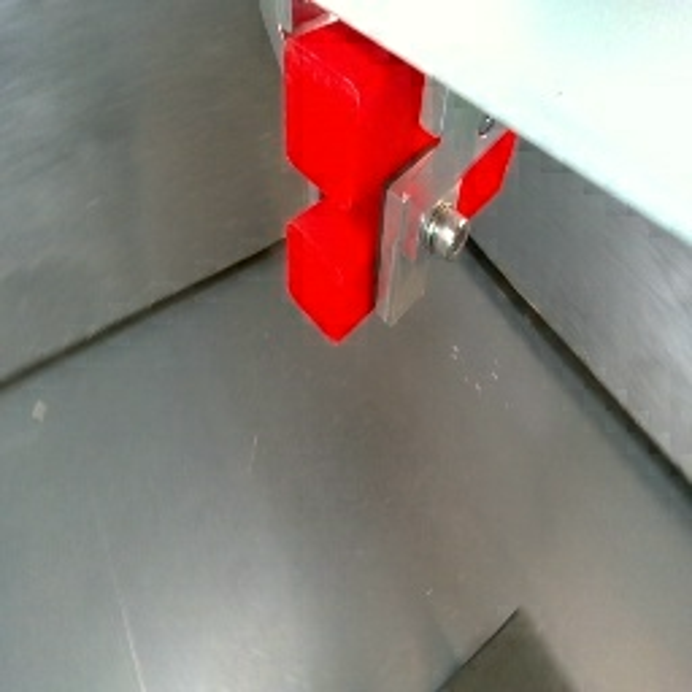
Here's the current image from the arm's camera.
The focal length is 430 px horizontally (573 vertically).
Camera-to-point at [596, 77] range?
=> roughly 6.5 cm
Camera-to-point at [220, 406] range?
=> roughly 22.9 cm
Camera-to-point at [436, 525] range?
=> roughly 20.5 cm
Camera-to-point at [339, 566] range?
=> roughly 19.4 cm
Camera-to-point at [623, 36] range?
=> roughly 6.4 cm
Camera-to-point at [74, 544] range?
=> roughly 19.3 cm
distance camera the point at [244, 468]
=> roughly 21.4 cm
